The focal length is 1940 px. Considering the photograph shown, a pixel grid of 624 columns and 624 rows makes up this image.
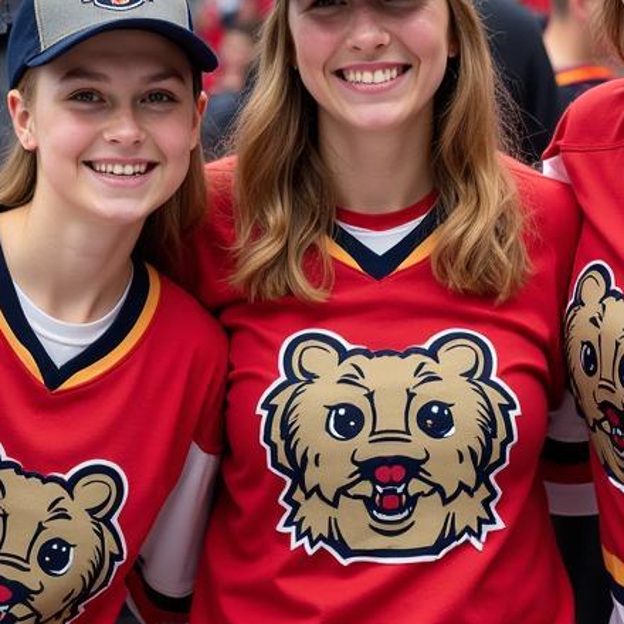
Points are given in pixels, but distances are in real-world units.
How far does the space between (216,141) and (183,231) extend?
92cm

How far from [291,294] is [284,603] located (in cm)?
35

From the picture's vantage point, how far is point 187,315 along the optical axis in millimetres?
2277

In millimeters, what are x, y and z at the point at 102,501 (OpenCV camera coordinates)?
(-234, 211, 2198)

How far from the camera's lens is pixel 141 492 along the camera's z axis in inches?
87.3

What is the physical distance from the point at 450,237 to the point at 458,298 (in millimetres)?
70

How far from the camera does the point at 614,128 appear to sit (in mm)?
2307

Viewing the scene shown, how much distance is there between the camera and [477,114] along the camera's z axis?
230cm

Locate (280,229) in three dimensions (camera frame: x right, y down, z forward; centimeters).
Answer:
(-4, -10, 227)

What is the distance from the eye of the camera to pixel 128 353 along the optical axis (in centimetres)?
223

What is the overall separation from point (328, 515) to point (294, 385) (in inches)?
5.9

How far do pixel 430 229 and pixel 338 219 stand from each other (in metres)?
0.11

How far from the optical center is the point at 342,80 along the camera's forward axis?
2.25 meters

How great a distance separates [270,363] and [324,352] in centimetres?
7

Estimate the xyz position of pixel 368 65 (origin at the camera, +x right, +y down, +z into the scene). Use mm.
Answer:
(65, -284, 2235)

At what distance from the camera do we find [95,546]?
2199 millimetres

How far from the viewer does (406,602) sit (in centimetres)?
216

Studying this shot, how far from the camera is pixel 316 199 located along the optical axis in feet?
7.55
